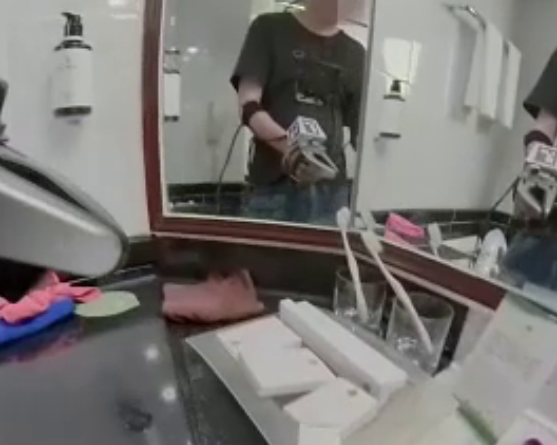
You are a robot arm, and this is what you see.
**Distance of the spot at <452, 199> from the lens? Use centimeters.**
128.3 centimeters.

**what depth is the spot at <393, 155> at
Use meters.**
Around 1.012 meters.

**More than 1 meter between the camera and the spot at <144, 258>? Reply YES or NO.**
NO.

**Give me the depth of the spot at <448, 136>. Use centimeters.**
Depth: 116.3 centimeters.

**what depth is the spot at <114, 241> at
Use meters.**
It's about 0.148 meters away.

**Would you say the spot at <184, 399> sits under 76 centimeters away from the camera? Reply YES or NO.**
YES.

